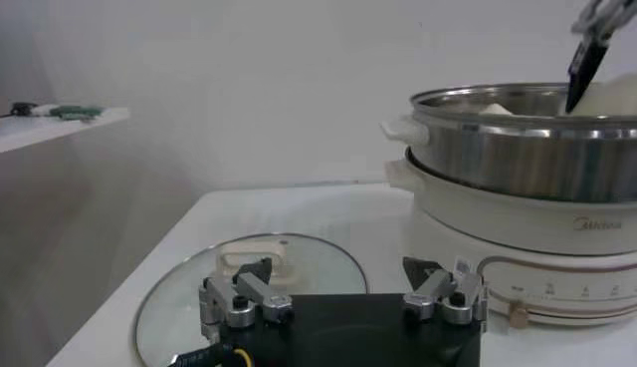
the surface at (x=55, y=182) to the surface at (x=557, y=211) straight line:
96 centimeters.
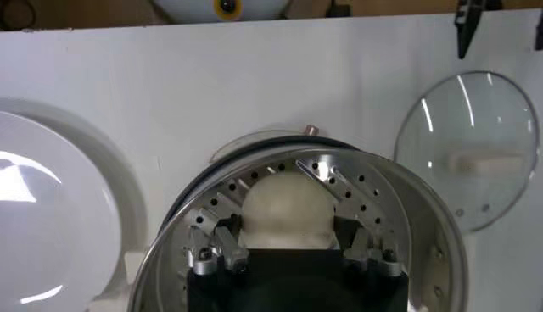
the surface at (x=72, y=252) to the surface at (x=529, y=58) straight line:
79 centimeters.
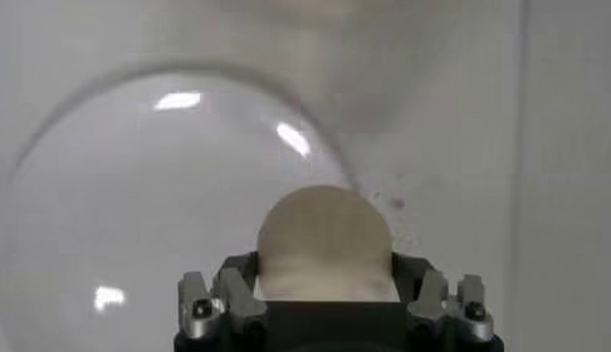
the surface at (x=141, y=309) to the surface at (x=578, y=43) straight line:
51 centimeters.
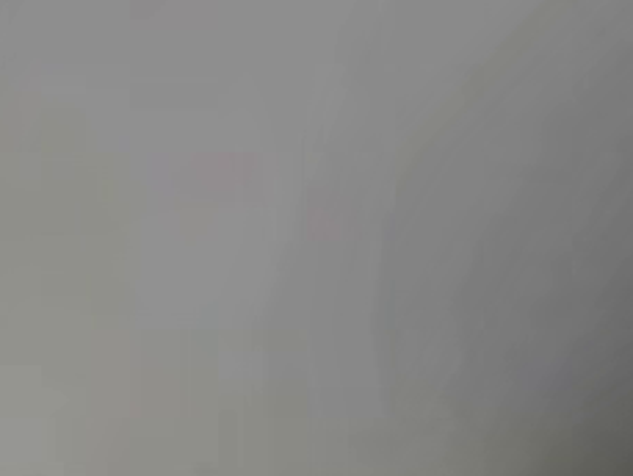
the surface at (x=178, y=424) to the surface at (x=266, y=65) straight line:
29 centimeters.
